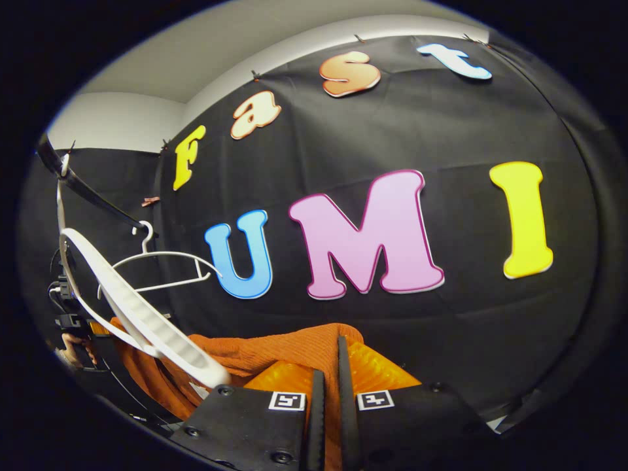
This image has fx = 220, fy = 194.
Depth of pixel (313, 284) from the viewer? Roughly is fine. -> 51 centimeters, roughly.
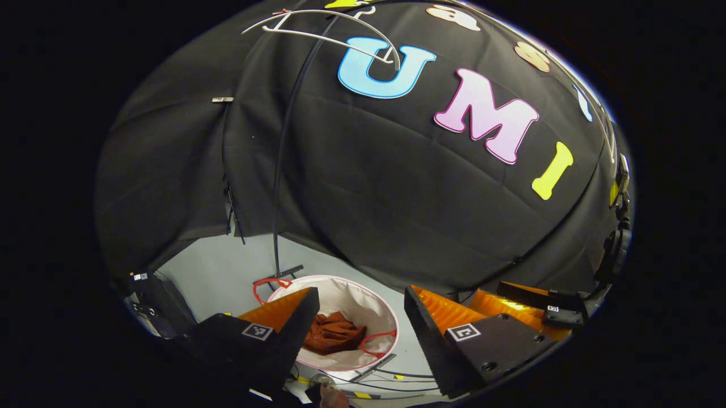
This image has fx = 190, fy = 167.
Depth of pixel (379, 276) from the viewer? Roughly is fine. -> 97 centimeters, roughly.
